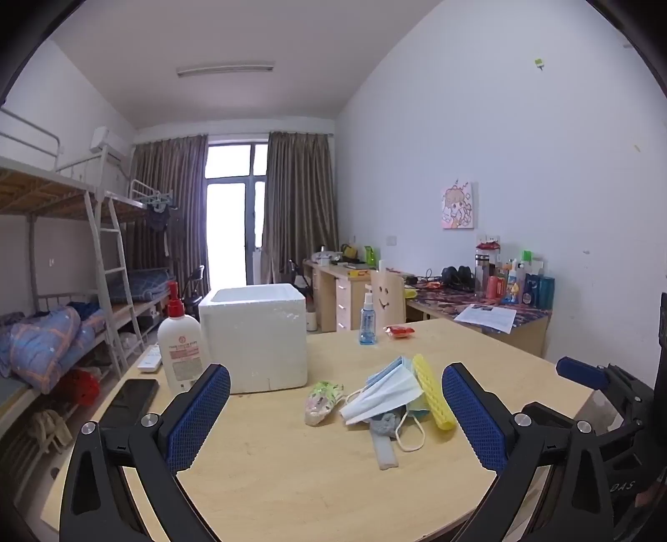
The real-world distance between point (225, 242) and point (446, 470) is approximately 4.0 m.
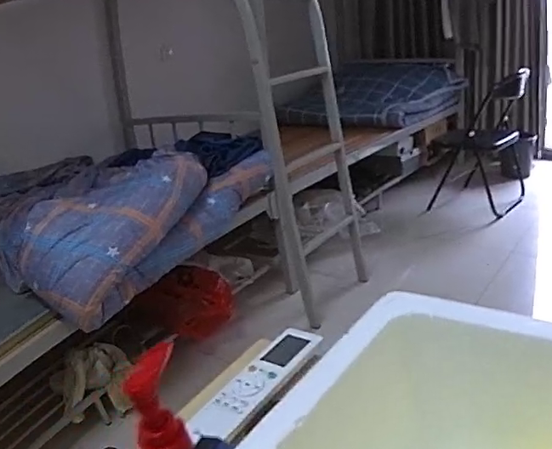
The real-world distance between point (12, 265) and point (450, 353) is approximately 1.5 m.
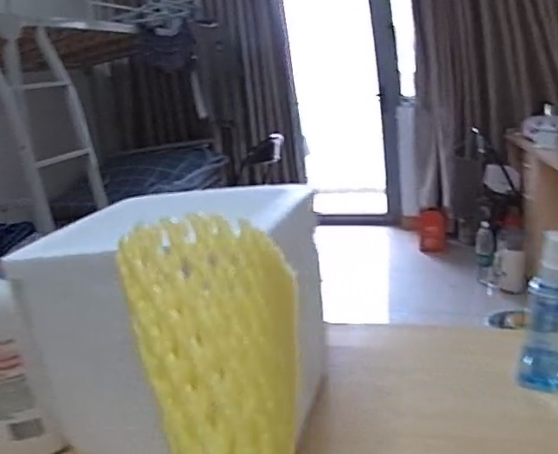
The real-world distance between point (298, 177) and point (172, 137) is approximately 1.0 m.
